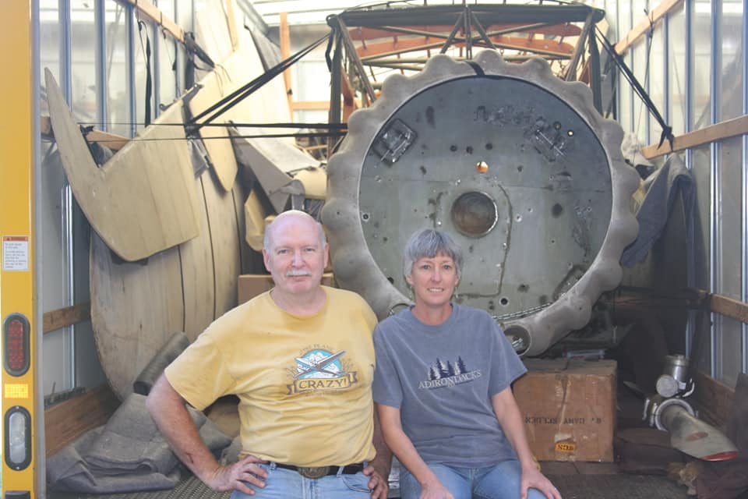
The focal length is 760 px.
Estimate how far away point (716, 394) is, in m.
4.270
